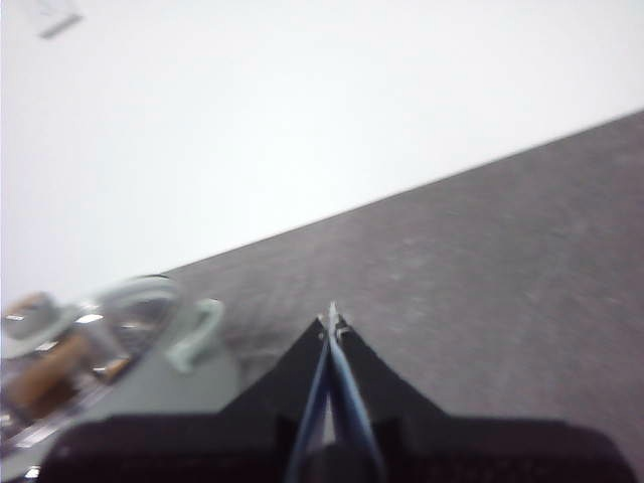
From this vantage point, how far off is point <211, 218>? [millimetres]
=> 873
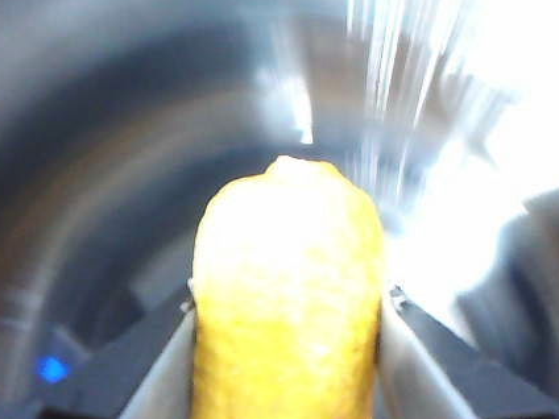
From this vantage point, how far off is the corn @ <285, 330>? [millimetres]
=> 107
